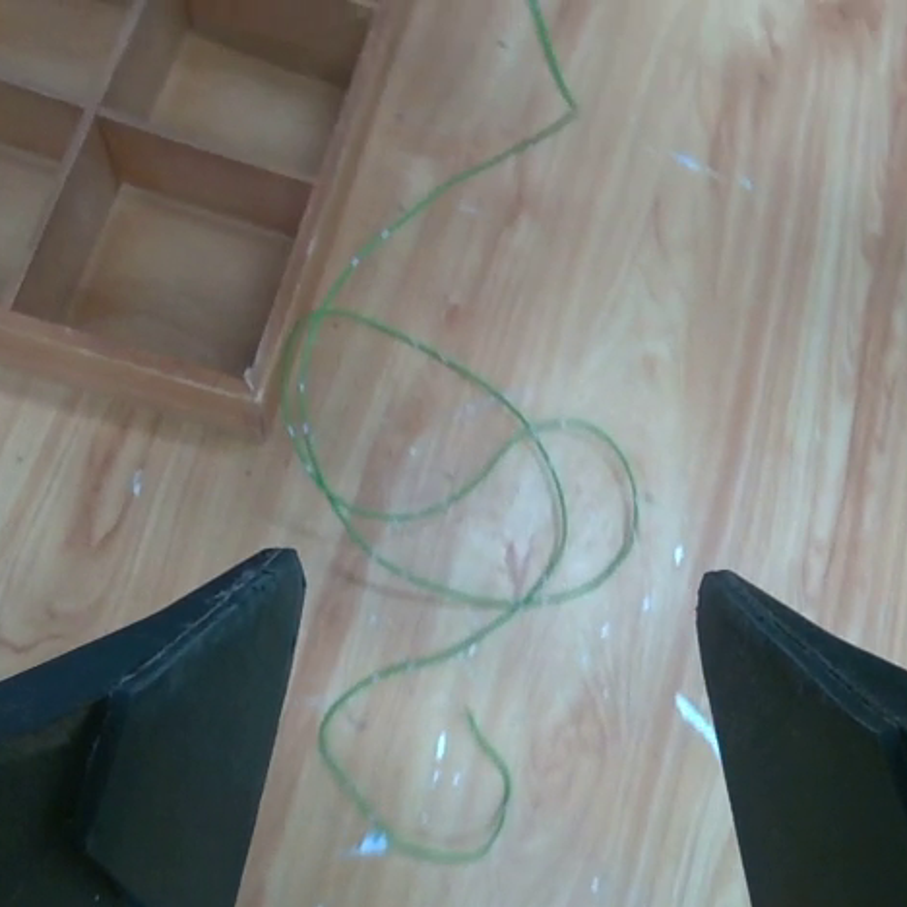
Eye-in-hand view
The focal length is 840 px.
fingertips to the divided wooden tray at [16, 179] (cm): 29.7
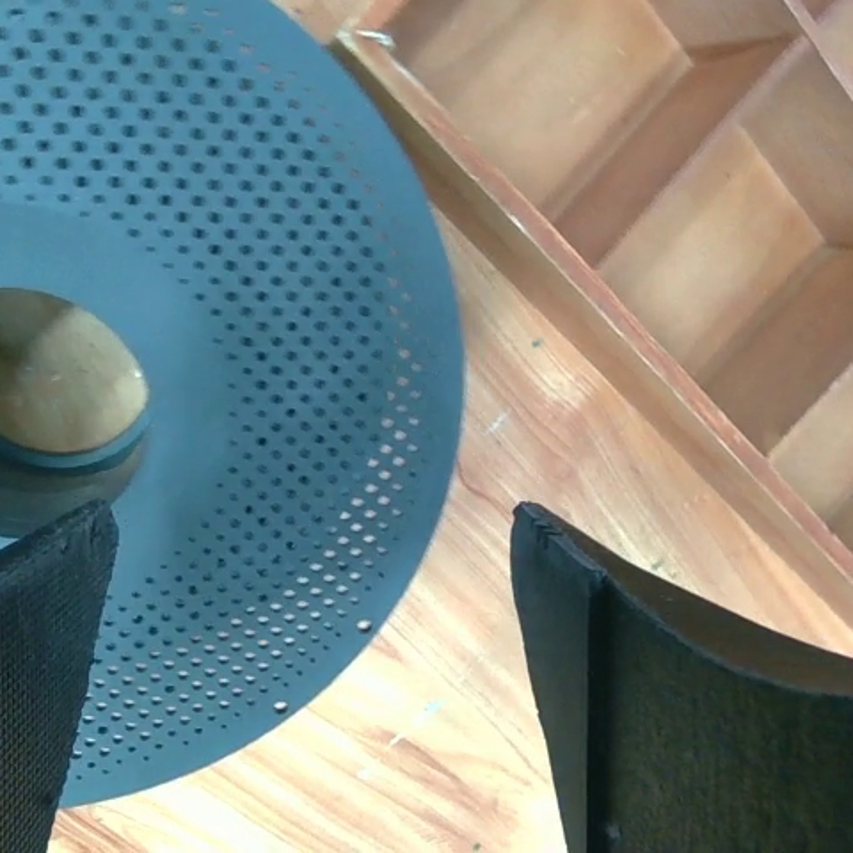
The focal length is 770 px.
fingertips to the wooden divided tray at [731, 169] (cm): 19.4
